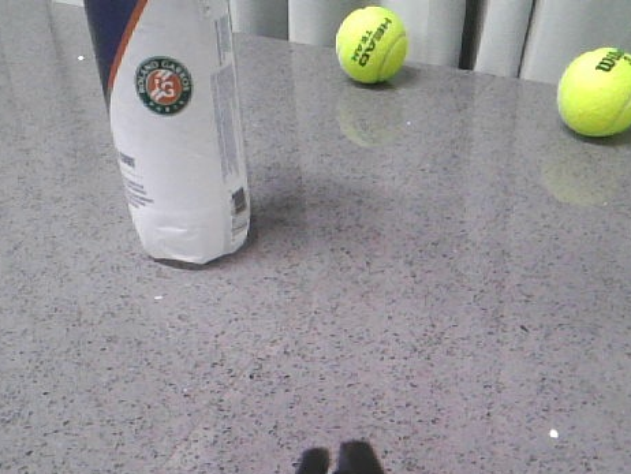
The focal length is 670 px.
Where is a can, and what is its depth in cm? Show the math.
Position in the image: (176, 130)
Endpoints: (112, 135), (241, 121)
Size in the image = √((241 − 112)² + (135 − 121)²) = 130 px
Real size ≈ 7.0 cm
Distance = focal length × real size ÷ size in the image = 670 × 7.0 ÷ 130 = 36.1 cm
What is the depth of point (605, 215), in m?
0.459
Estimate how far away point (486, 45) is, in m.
0.646
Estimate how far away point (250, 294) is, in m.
0.395
